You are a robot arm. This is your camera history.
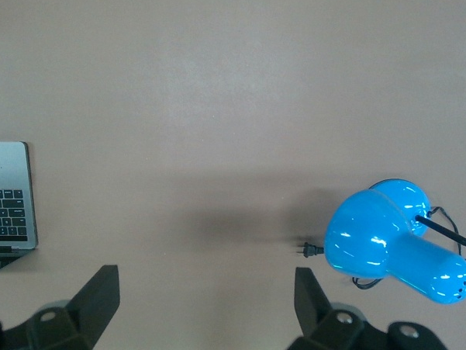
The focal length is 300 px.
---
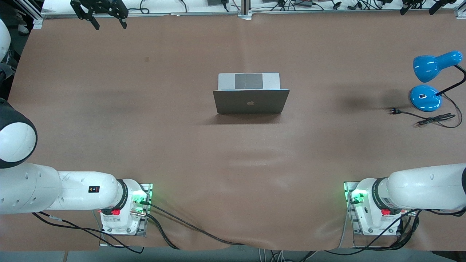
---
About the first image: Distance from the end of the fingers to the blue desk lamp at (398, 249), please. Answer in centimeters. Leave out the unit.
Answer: 26.0
